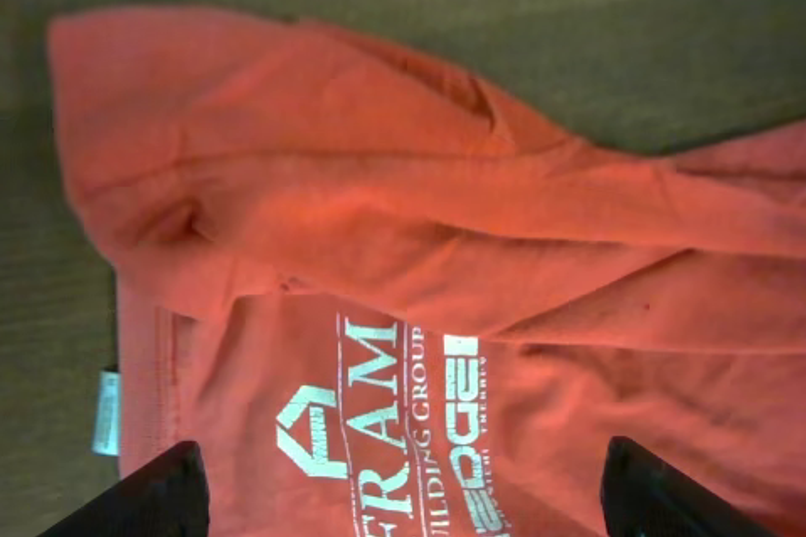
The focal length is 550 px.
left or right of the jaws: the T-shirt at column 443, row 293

Right.

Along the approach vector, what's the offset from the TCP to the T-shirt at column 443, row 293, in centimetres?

13.7 centimetres.

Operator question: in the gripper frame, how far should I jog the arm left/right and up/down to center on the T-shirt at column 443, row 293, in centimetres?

1.5 centimetres to the right and 3.8 centimetres down.

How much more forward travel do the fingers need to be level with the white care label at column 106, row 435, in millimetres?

105 millimetres.

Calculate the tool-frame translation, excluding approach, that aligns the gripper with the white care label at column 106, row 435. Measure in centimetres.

12.7 centimetres to the left and 8.9 centimetres down.

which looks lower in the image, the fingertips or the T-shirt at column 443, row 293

The fingertips.

